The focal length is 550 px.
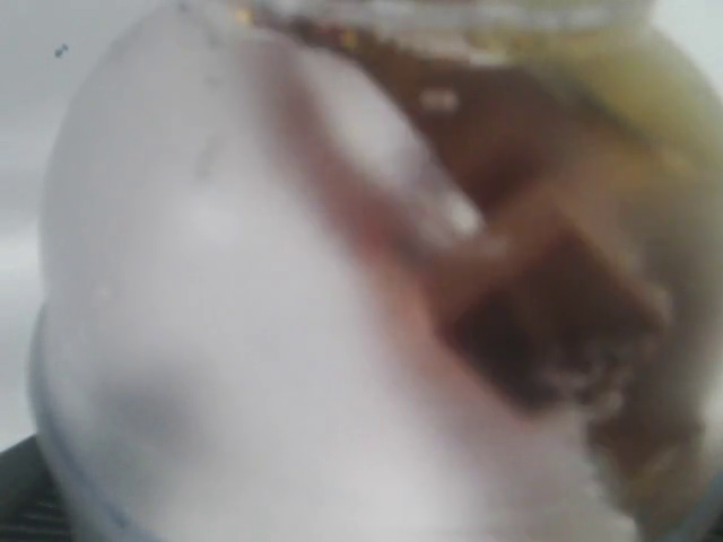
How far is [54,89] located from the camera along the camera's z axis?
1.241ft

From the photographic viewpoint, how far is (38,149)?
387 millimetres

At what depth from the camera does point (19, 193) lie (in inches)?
15.41

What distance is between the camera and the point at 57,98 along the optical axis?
0.381 meters
